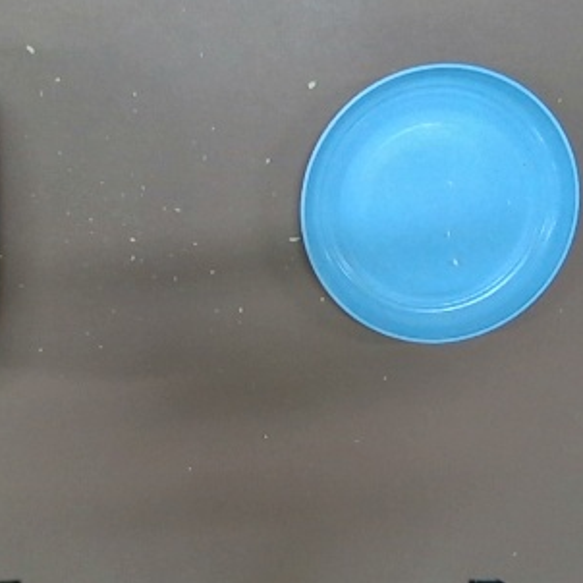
Q1. In a horizontally flipped print of this photo, which half, left or right, should you tell a friend to check for the blue plate seen at <441, 194>?
A1. left

Q2. Would turning the camera right reduce the error in centring the blue plate seen at <441, 194>?
A2. yes

